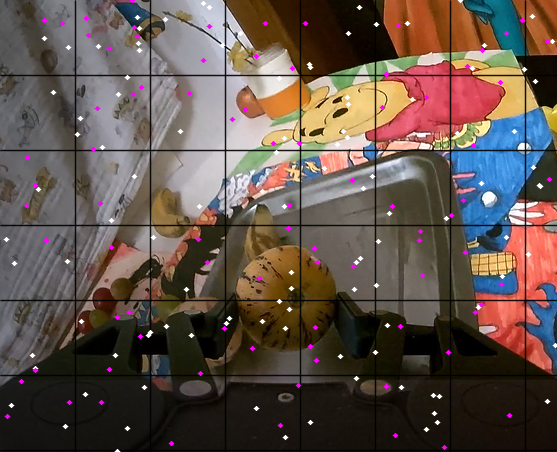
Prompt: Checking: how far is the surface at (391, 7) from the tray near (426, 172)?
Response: 20.5 inches.

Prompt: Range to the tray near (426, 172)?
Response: 8.1 inches.

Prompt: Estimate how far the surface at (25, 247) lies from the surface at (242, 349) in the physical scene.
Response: 11.9 inches.

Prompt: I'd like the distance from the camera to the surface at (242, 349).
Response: 7.9 inches.

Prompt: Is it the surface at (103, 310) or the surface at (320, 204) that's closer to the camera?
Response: The surface at (320, 204).

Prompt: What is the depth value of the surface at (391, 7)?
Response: 19.3 inches.

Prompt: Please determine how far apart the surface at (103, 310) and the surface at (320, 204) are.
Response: 11.2 inches.

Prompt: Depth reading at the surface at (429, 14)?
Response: 18.1 inches.

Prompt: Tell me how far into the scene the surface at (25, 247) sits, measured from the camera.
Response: 11.1 inches.

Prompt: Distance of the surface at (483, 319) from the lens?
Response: 5.1 inches.

